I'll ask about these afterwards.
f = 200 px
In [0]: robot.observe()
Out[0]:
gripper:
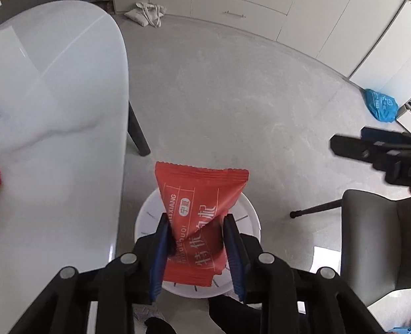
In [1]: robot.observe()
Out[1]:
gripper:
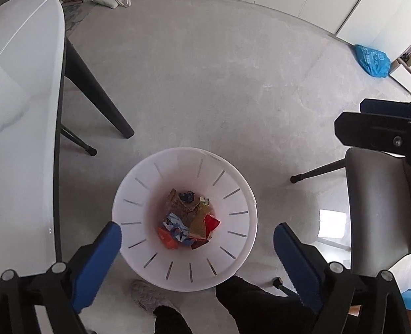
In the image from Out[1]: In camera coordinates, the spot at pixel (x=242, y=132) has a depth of 96.6 cm.
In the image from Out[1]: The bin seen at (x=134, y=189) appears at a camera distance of 37.9 cm.
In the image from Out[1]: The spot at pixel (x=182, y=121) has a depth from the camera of 95.3 cm.
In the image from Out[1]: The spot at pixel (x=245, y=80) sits 105.4 cm from the camera.
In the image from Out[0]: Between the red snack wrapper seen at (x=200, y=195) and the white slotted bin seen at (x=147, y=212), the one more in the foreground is the red snack wrapper.
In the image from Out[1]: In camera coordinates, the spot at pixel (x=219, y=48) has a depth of 110.7 cm.
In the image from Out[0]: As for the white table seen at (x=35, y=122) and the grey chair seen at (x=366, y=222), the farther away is the grey chair.
